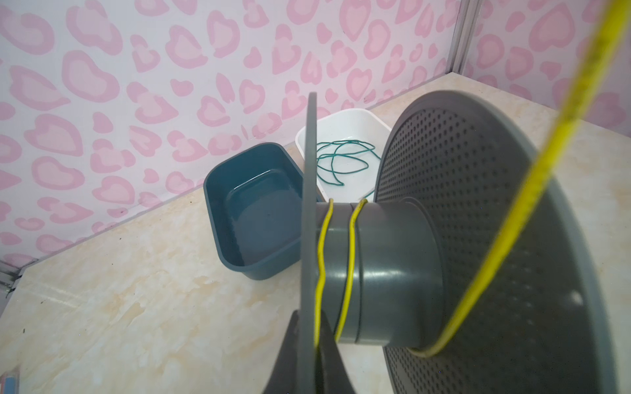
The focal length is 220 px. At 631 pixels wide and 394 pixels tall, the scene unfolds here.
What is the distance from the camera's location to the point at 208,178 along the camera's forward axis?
1.380 ft

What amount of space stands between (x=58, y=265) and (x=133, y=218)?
15.5 cm

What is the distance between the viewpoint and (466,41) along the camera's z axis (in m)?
0.572

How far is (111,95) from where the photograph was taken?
388 mm

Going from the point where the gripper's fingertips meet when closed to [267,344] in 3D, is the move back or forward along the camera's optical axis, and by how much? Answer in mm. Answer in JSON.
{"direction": "forward", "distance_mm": 190}

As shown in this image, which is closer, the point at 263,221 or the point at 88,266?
the point at 263,221

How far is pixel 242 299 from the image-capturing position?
32.9 cm

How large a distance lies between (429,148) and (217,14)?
438mm

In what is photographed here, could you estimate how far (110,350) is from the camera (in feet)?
1.056

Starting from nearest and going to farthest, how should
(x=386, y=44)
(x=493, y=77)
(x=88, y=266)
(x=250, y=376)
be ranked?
(x=250, y=376) → (x=88, y=266) → (x=386, y=44) → (x=493, y=77)

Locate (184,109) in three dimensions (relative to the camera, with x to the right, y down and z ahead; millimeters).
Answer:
(-245, -165, 444)

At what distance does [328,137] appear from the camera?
0.485 meters

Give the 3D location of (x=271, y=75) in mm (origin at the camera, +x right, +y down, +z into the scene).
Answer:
(-74, -241, 468)

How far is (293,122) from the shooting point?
0.549 metres

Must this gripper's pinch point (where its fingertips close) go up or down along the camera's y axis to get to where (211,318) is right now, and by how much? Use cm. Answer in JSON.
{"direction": "down", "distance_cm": 11.4}

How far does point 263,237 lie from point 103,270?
32.1 centimetres

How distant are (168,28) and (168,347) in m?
0.464

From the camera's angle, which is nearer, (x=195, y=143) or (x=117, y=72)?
(x=117, y=72)

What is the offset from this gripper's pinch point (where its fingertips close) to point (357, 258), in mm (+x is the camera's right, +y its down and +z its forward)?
(25, -23, 12)

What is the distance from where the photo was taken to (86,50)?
34.6 centimetres

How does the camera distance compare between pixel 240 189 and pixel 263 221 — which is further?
pixel 240 189

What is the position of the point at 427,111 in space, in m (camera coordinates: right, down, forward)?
(0.063, -0.042, 0.116)

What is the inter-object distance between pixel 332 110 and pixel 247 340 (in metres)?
0.499

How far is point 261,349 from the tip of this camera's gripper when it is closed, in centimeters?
23.7

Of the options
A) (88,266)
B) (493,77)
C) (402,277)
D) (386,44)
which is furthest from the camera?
(493,77)

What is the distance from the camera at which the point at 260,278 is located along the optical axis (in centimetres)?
32.7

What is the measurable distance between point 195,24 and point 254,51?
0.103m
